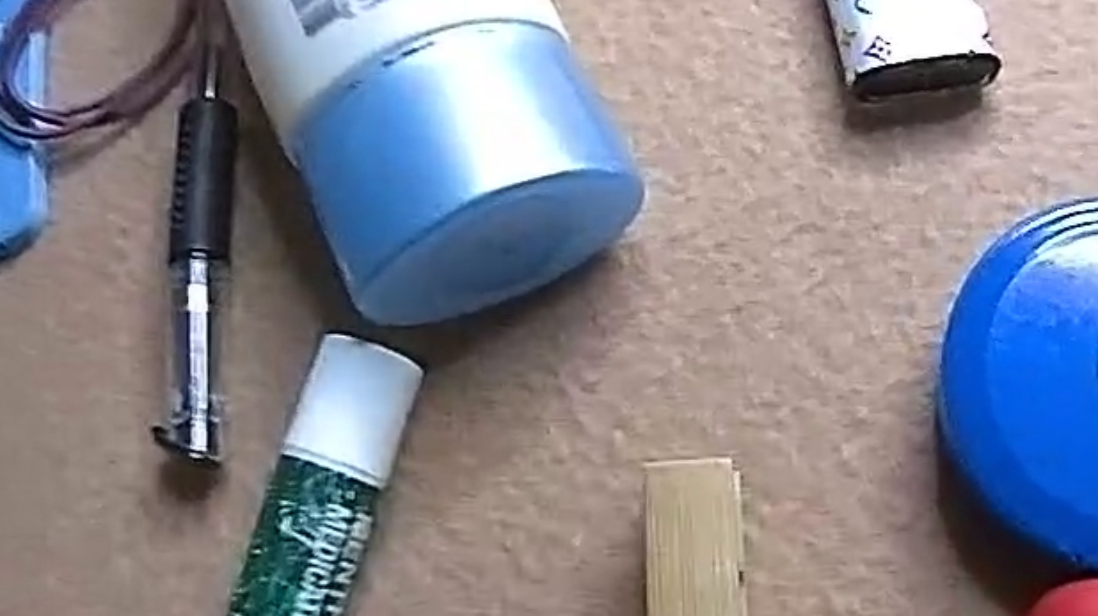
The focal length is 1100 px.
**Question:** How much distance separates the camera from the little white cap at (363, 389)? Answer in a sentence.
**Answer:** It's roughly 0.145 metres from the lens.

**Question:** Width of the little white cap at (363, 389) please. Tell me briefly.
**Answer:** Just about 0.015 metres.

